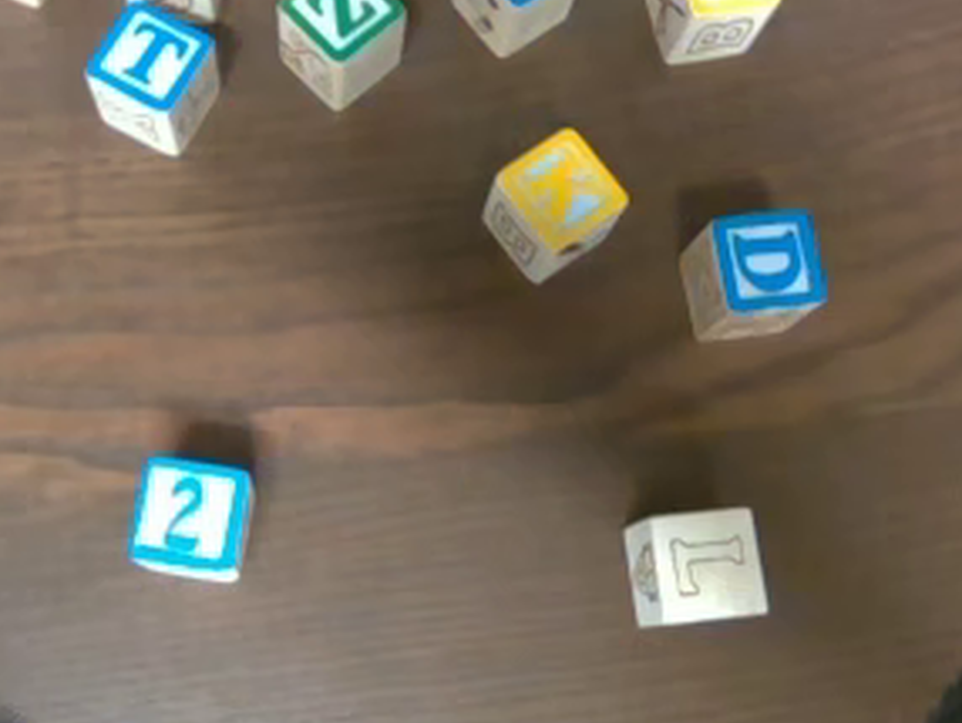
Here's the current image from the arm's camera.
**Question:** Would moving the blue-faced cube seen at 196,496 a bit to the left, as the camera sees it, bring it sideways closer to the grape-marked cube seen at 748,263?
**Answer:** No.

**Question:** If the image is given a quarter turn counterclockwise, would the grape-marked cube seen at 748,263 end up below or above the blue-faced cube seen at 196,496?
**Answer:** Above.

